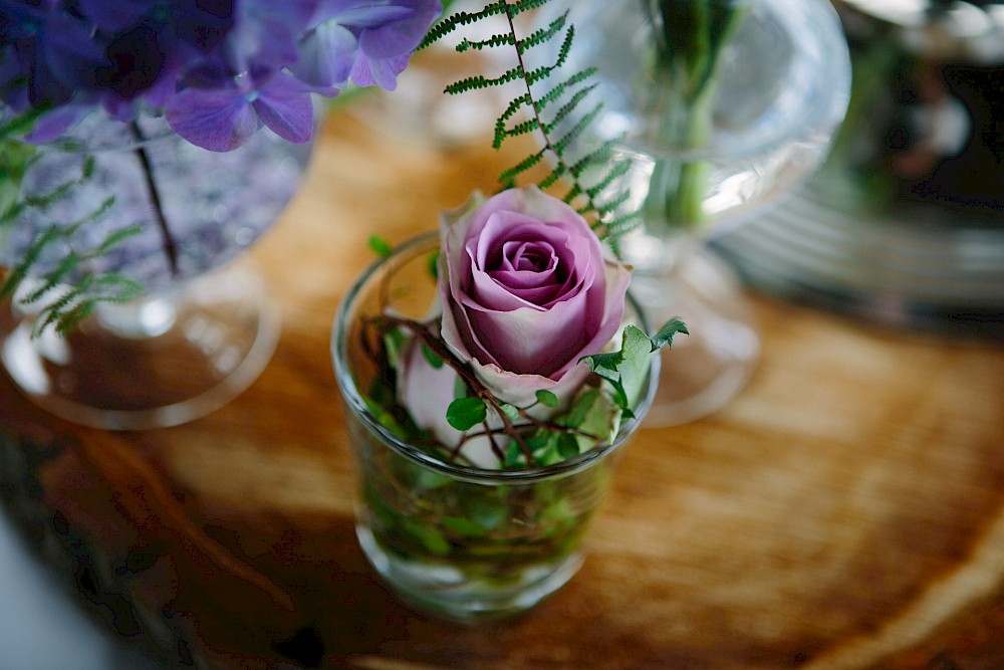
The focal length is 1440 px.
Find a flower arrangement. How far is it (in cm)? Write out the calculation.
Position in the image: (517, 340)
Edges: (460, 460), (574, 210)
Span in pixels = sqrt((574 - 460)^2 + (460 - 210)^2) = 275 px
Physical span ≈ 6.2 cm
Depth = focal length * physical span / span in pixels = 1440 * 6.2 / 275 = 32.5 cm
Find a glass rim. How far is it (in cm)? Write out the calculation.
Position in the image: (454, 467)
Edges: (333, 338), (610, 452)
Span in pixels = sqrt((610 - 333)^2 + (452 - 338)^2) = 300 px
Physical span ≈ 7.3 cm
Depth = focal length * physical span / span in pixels = 1440 * 7.3 / 300 = 35.0 cm
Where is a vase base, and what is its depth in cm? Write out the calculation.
Position in the image: (464, 590)
Edges: (369, 564), (564, 584)
Span in pixels = sqrt((564 - 369)^2 + (584 - 564)^2) = 196 px
Physical span ≈ 5.4 cm
Depth = focal length * physical span / span in pixels = 1440 * 5.4 / 196 = 39.7 cm
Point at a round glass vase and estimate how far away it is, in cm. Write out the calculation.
Position in the image: (455, 503)
Edges: (349, 289), (530, 606)
Span in pixels = sqrt((530 - 349)^2 + (606 - 289)^2) = 365 px
Physical span ≈ 9.5 cm
Depth = focal length * physical span / span in pixels = 1440 * 9.5 / 365 = 37.5 cm
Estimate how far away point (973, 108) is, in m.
0.467
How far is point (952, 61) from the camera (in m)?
0.459
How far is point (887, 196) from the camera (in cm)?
48.9
